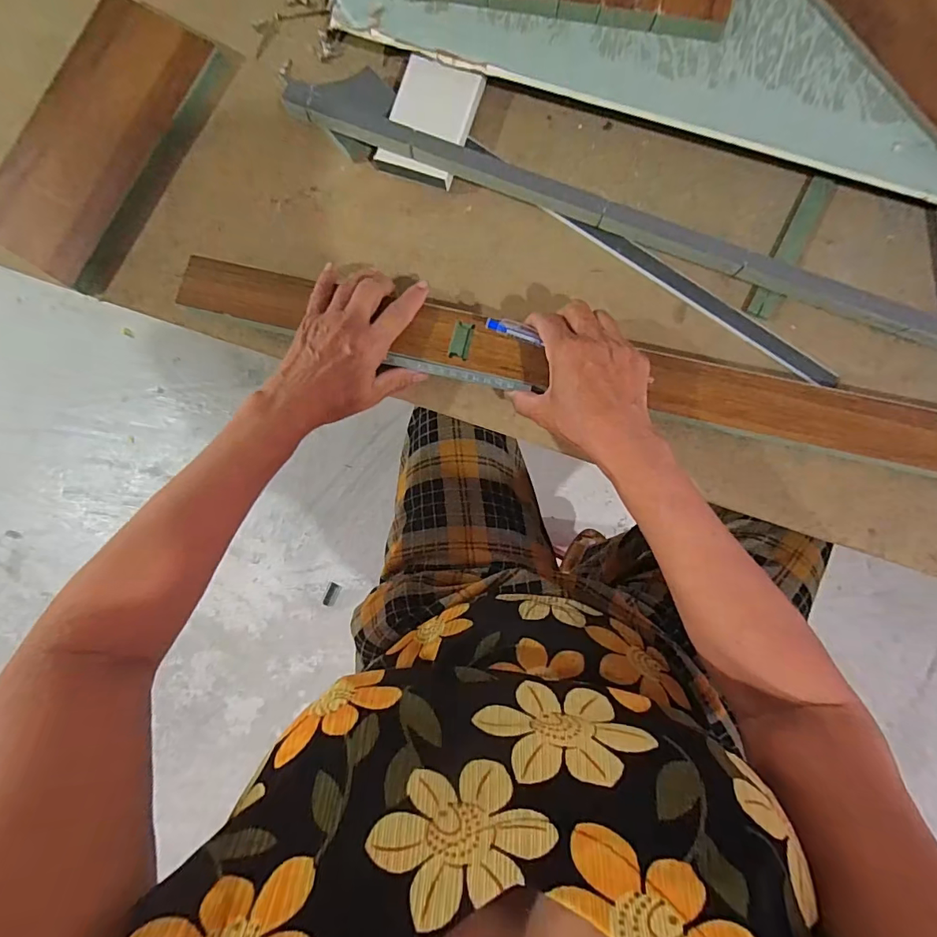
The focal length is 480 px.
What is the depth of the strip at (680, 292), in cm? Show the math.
Edge pixels: (585, 223), (836, 387)
Physical span ≈ 26.8 cm
Apparent span = √((836 - 585)² + (387 - 223)²) = 300 px
Distance = focal length · physical span / apparent span = 480 · 26.8 / 300 = 42.9 cm
